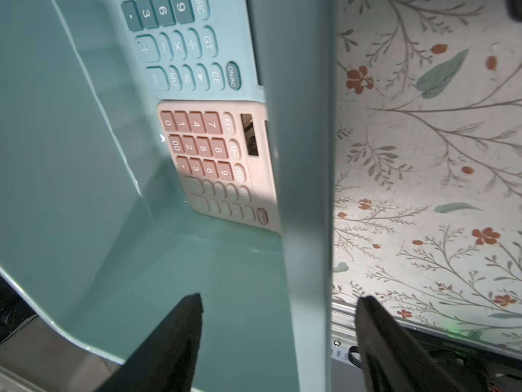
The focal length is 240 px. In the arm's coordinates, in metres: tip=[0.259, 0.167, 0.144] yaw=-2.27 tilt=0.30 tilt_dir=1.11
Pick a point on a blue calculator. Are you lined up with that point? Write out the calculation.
Blue calculator: pixel (176, 22)
Spot straight below the gripper: (284, 301)
Gap right in the picture: about -0.122 m
Gap up in the picture: about 0.087 m
Picture right, in the arm's axes = (cos(yaw), sin(yaw)) = (cos(-2.27), sin(-2.27)) = (-0.644, -0.765)
Picture up, in the arm's axes = (-sin(yaw), cos(yaw)) = (0.765, -0.644)
Move = gap right * picture right + gap up * picture up = -0.122 * (-0.644, -0.765) + 0.087 * (0.765, -0.644) = (0.145, 0.037) m
New position = tip + move = (0.259, 0.167) + (0.145, 0.037) = (0.404, 0.204) m
Length of the move = sqrt(0.145^2 + 0.037^2) = 0.150 m
Lined up (within 0.02 m)? 0.150 >= 0.02, so no
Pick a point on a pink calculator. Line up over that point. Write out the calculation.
Pink calculator: pixel (214, 159)
Spot straight below the gripper: (284, 301)
Gap right in the picture: about -0.106 m
Gap up in the picture: about -0.020 m, after correcting for the viewing angle (in raw pixels, the point is above the landing spot)
Picture right, in the arm's axes = (cos(yaw), sin(yaw)) = (cos(-2.27), sin(-2.27)) = (-0.644, -0.765)
Picture up, in the arm's axes = (-sin(yaw), cos(yaw)) = (0.765, -0.644)
Move = gap right * picture right + gap up * picture up = -0.106 * (-0.644, -0.765) + (-0.020) * (0.765, -0.644) = (0.053, 0.094) m
New position = tip + move = (0.259, 0.167) + (0.053, 0.094) = (0.312, 0.261) m
Length of the move = sqrt(0.053^2 + 0.094^2) = 0.108 m
Lined up before moving (within 0.02 m)? 0.108 >= 0.02, so no
